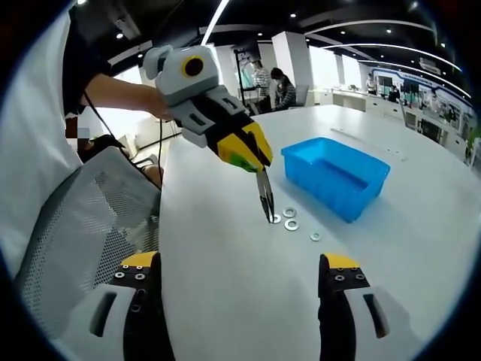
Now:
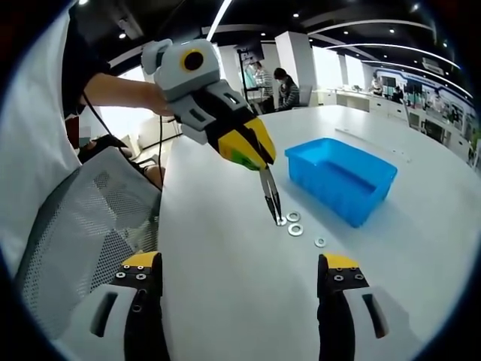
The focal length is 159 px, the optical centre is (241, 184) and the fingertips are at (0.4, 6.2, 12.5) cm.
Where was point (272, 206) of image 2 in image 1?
[266, 206]
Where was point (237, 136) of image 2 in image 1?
[235, 139]
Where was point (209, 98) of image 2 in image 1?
[208, 103]
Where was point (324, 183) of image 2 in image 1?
[319, 181]
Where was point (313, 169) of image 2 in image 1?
[309, 167]
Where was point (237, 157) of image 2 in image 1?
[235, 160]
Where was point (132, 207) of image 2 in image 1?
[132, 206]
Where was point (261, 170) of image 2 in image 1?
[258, 172]
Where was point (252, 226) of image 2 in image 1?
[249, 224]
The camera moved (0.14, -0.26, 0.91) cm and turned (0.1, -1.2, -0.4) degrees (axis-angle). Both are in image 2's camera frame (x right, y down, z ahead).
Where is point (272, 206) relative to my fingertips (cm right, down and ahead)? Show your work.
In image 1: (266, 206)
Lens distortion: small
Corrected for the turn = (266, 206) rotated by (-0.1, 1.2, 0.4) degrees = (269, 207)
Parallax in x = 269 − 272 = -3 px, too small to triangulate
Depth ≈ 16.9 cm
Right of the camera ≈ 3.3 cm
Down from the camera ≈ 2.5 cm
Offset = (right, down, depth) − fingertips = (3.3, 2.5, 16.9) − (0.4, 6.2, 12.5) = (2.9, -3.7, 4.4) cm
Between the fingers? no
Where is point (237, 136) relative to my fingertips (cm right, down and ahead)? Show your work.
In image 1: (235, 139)
Lens distortion: small
Corrected for the turn = (235, 139) rotated by (-0.1, 1.2, 0.4) degrees = (239, 139)
Parallax in y = 139 − 136 = 3 px, too small to triangulate
Depth ≈ 14.3 cm
Right of the camera = (x − centre x) × depth / focal length = (237 − 241) × 14.3 / 159 = -0.4 cm
Down from the camera = (y − centre y) × depth / focal length = (136 − 184) × 14.3 / 159 = -4.3 cm
Offset = (right, down, depth) − fingertips = (-0.4, -4.3, 14.3) − (0.4, 6.2, 12.5) = (-0.8, -10.5, 1.8) cm
Between the fingers? no
